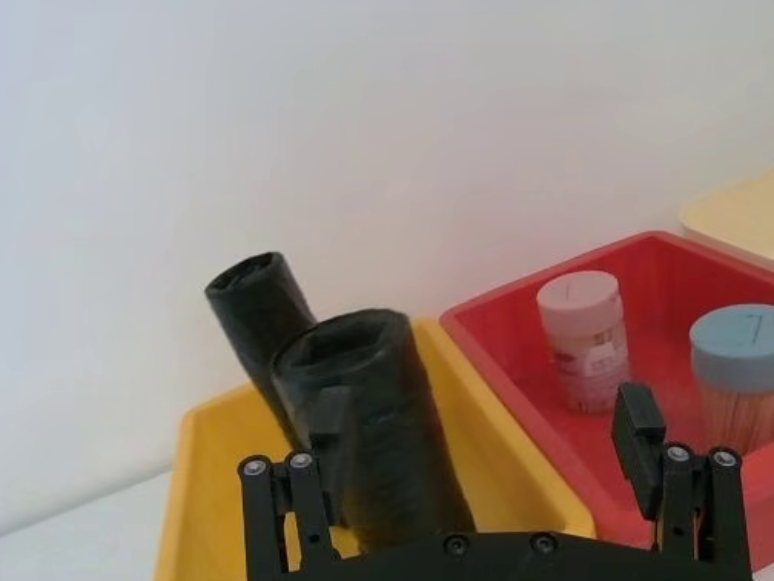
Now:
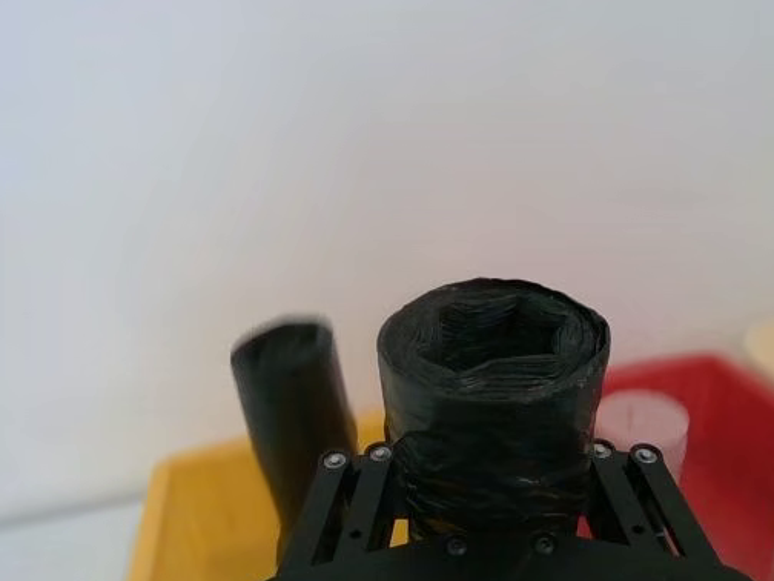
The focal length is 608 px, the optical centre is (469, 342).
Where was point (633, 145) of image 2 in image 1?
[539, 62]
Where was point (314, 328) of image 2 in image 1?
[269, 256]
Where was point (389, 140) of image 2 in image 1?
[319, 106]
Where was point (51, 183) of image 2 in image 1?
[48, 204]
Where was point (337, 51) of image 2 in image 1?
[254, 39]
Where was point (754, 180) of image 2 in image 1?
[664, 70]
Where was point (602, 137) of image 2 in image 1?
[509, 61]
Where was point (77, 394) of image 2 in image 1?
[112, 379]
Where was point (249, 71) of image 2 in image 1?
[185, 73]
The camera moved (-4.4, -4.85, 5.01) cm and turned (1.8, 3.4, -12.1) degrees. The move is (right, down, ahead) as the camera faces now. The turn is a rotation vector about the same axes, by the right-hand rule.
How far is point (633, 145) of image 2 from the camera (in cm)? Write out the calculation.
Same point in image 1: (539, 62)
Lens distortion: small
Corrected for the turn = (539, 62) rotated by (-1.8, -3.4, 12.1) degrees = (556, 103)
Shift in x = 556 - 633 = -77 px
Pixels from centre = 556 - 469 = 87 px
Depth = (focal length × move right - pixels from centre × move ahead) / shift = (608 × (-4.4) - 87 × 5.01) / (-77) = (-2675.2 - 435.87) / (-77) = -3111.07 / (-77) = 40.4 cm
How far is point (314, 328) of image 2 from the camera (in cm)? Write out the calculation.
Same point in image 1: (269, 256)
Lens distortion: small
Corrected for the turn = (269, 256) rotated by (-1.8, -3.4, 12.1) degrees = (251, 229)
Shift in y = 229 - 328 = -99 px
Pixels from centre = 229 - 342 = -113 px
Depth = (focal length × move down - pixels from centre × move ahead) / shift = (608 × (-4.85) - (-113) × 5.01) / (-99) = (-2948.8 - (-566.13)) / (-99) = -2382.67 / (-99) = 24.1 cm
